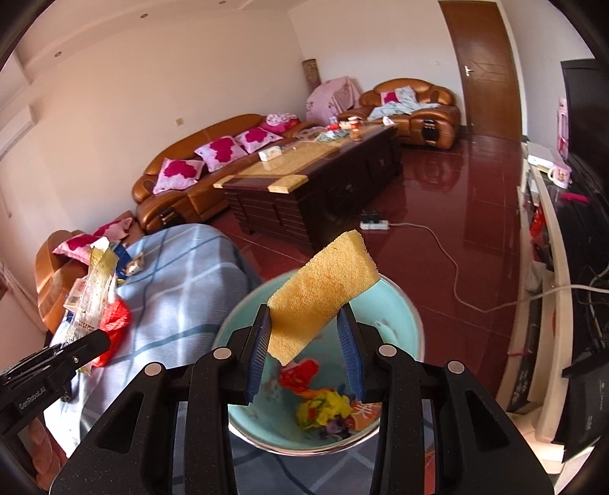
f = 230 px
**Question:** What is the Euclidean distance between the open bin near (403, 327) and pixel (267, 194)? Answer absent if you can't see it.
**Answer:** 1.07m

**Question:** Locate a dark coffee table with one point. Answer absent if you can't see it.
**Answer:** (316, 179)

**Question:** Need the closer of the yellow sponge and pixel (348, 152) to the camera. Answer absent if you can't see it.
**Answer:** the yellow sponge

